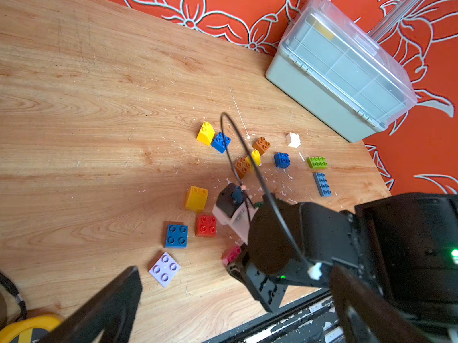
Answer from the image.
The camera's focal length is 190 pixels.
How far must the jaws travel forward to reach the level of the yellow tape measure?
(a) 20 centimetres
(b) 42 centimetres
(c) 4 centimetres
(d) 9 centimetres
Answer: c
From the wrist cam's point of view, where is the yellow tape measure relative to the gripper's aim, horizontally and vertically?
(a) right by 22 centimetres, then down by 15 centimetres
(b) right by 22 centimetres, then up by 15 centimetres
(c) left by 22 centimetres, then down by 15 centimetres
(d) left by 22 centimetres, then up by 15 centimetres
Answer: c
